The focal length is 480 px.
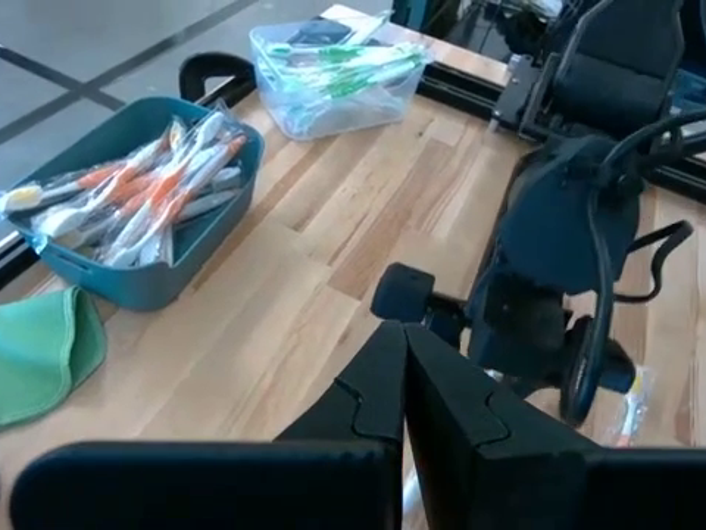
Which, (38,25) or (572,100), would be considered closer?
(572,100)

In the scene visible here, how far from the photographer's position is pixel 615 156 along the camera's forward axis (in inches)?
8.77

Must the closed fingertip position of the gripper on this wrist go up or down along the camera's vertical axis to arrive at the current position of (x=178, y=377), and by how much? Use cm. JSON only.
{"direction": "down", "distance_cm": 7.3}

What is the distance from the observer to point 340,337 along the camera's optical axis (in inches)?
17.13

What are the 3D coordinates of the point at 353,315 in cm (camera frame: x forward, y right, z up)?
(45.3, 0.1, -4.8)

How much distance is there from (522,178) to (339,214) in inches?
11.70

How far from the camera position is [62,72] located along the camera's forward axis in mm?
2210

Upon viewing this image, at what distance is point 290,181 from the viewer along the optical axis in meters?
0.561

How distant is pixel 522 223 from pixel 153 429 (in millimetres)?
305

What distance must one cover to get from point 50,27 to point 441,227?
2785 millimetres

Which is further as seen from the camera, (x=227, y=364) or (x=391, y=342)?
(x=227, y=364)

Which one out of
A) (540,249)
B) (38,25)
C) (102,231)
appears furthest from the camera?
(38,25)

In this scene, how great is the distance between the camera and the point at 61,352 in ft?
1.219

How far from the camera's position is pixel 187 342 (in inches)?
16.29

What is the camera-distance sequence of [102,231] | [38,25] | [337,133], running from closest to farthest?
[102,231], [337,133], [38,25]

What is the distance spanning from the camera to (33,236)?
36.5cm

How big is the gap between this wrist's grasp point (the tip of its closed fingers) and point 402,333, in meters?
0.013

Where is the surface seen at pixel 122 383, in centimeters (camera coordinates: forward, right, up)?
(38.2, -18.5, -9.5)

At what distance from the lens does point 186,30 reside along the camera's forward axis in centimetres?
262.4

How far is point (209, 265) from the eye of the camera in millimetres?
468

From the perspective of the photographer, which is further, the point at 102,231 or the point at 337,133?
the point at 337,133

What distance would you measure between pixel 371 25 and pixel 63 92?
2.000 meters

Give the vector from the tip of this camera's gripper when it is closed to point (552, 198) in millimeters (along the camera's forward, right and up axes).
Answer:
(126, 88, 53)

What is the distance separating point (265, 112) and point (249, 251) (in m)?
0.245

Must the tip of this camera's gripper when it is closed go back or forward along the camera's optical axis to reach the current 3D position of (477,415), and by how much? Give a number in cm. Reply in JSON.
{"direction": "back", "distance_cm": 4.5}

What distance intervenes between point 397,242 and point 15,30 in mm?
2794

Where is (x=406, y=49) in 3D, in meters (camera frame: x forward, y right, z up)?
(0.615, 0.069, 0.278)
